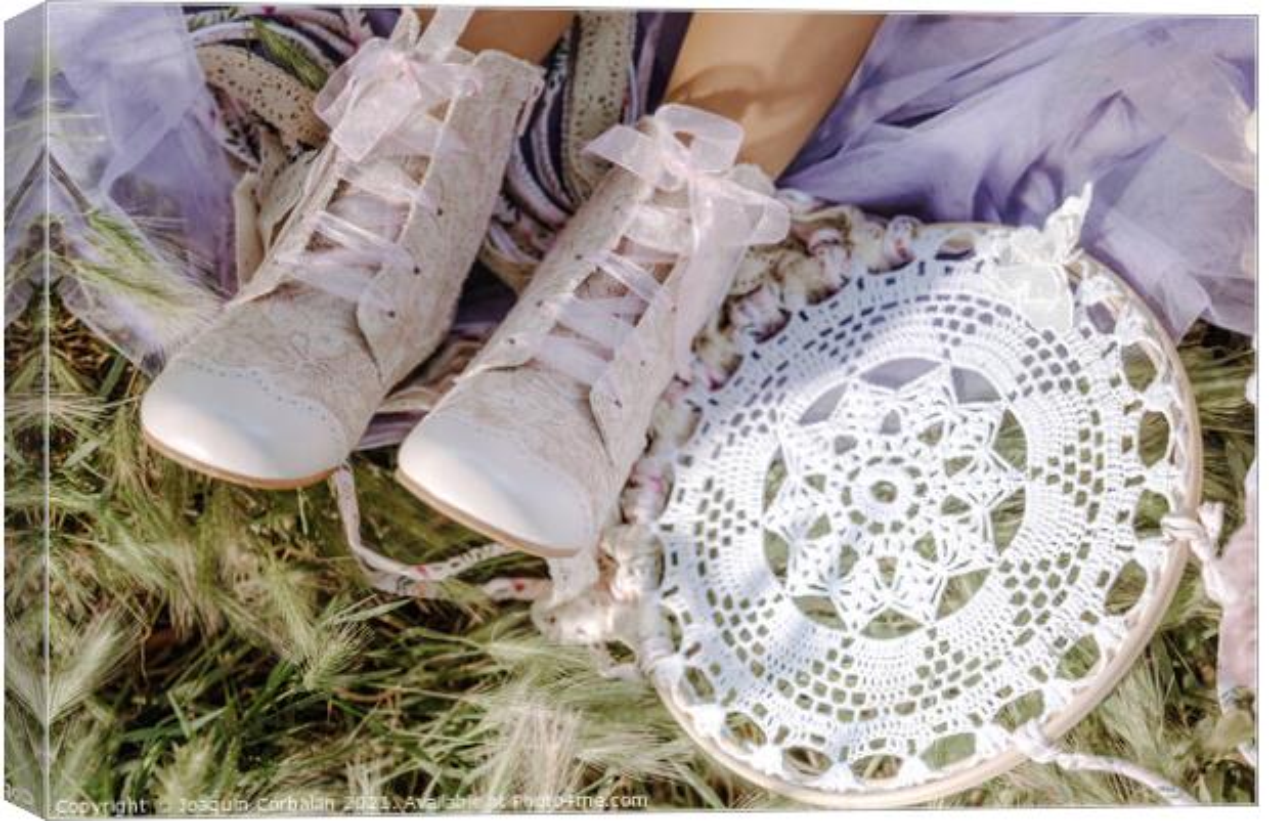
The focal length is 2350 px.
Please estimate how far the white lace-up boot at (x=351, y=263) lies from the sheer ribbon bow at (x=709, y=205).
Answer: about 15.2 centimeters
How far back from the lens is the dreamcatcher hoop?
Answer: about 100.6 centimeters
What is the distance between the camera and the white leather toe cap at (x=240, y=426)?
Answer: about 91.4 centimeters
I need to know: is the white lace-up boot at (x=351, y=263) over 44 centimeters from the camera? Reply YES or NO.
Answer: YES
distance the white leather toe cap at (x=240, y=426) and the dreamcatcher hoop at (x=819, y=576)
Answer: about 25.8 centimeters
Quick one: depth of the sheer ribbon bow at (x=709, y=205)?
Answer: about 98.8 centimeters
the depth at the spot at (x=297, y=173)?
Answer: about 99.8 centimeters
